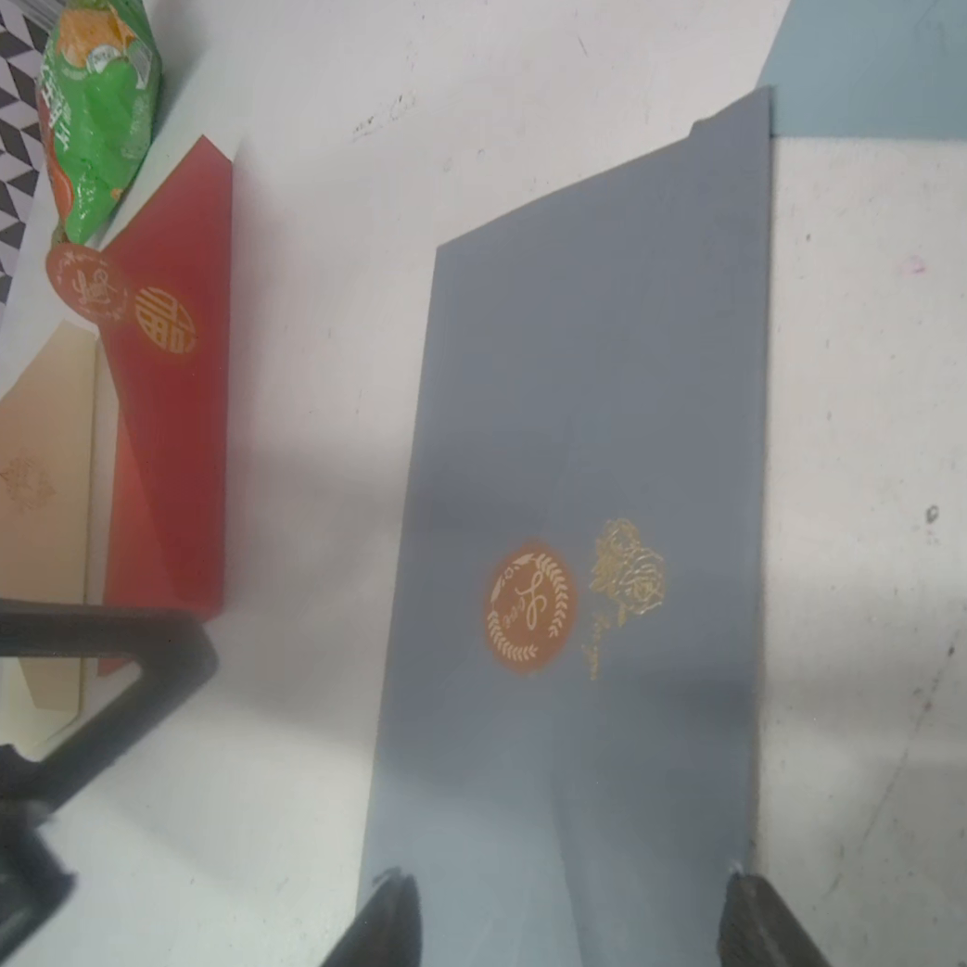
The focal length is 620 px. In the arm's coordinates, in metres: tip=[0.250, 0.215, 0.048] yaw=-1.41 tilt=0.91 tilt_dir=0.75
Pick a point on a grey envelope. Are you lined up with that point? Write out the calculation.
Grey envelope: at (563, 789)
Where the gripper would land if lowered straight down: (649, 861)
Offset right in the picture: about -0.020 m
Offset up in the picture: about 0.011 m
Picture right, in the arm's axes = (cos(yaw), sin(yaw)) = (cos(-1.41), sin(-1.41)) = (0.160, -0.987)
Picture up, in the arm's axes = (-sin(yaw), cos(yaw)) = (0.987, 0.160)
Move = offset right * picture right + offset up * picture up = -0.020 * (0.160, -0.987) + 0.011 * (0.987, 0.160) = (0.008, 0.022) m
Goal = tip + move = (0.250, 0.215) + (0.008, 0.022) = (0.258, 0.237) m
Length of the move = sqrt(0.008^2 + 0.022^2) = 0.023 m
Lined up (within 0.02 m)? 0.023 >= 0.02, so no
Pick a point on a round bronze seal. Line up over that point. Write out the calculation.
Round bronze seal: at (532, 600)
Where the gripper would land if lowered straight down: (649, 861)
Offset right in the picture: about -0.028 m
Offset up in the picture: about 0.052 m
Picture right, in the arm's axes = (cos(yaw), sin(yaw)) = (cos(-1.41), sin(-1.41)) = (0.160, -0.987)
Picture up, in the arm's axes = (-sin(yaw), cos(yaw)) = (0.987, 0.160)
Move = offset right * picture right + offset up * picture up = -0.028 * (0.160, -0.987) + 0.052 * (0.987, 0.160) = (0.047, 0.036) m
Goal = tip + move = (0.250, 0.215) + (0.047, 0.036) = (0.297, 0.251) m
Length of the move = sqrt(0.047^2 + 0.036^2) = 0.059 m
Already lined up (within 0.02 m)? 0.059 >= 0.02, so no
